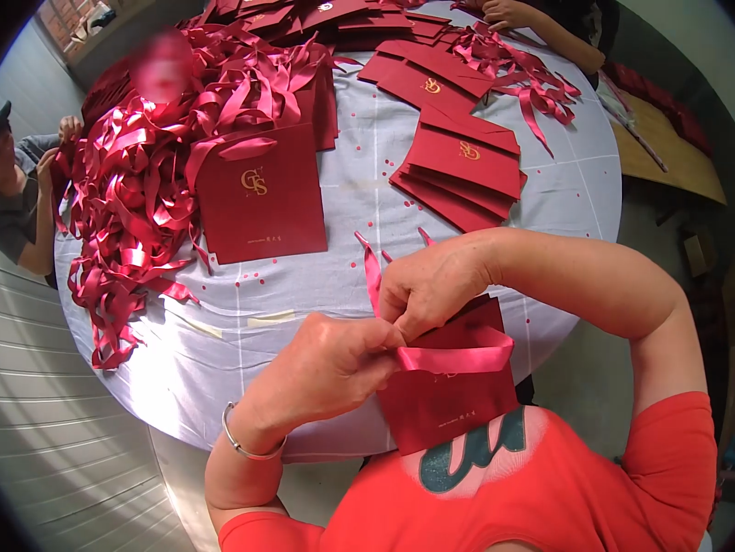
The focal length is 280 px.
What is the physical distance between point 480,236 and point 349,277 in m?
0.15

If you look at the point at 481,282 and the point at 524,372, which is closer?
the point at 481,282

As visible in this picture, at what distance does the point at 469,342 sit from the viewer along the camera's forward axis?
233 mm

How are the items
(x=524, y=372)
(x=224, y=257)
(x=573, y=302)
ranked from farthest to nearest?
1. (x=224, y=257)
2. (x=524, y=372)
3. (x=573, y=302)

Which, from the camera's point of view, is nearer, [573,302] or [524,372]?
[573,302]

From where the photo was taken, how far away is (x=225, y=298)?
0.30 meters

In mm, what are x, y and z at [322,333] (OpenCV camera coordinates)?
(-29, 36, 175)

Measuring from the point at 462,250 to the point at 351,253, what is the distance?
14.5 cm

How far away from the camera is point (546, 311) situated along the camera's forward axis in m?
0.29

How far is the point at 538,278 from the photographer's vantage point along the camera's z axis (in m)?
0.18

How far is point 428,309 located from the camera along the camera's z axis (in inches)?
7.49

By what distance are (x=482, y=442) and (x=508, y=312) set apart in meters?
0.15

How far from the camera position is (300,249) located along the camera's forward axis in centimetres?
30.5

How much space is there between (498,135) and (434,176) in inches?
4.95

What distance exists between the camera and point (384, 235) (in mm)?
310

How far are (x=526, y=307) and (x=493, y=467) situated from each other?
18.5 centimetres

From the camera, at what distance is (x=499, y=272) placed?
0.608 feet

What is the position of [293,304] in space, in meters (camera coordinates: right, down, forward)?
(-0.080, 0.031, 0.298)

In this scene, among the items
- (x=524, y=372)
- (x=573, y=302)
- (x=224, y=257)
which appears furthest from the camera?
(x=224, y=257)

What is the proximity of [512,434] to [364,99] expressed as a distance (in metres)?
0.45

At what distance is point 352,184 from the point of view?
0.32 m

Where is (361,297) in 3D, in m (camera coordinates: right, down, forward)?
(-0.006, 0.022, 0.296)

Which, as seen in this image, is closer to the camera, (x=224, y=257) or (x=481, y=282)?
(x=481, y=282)
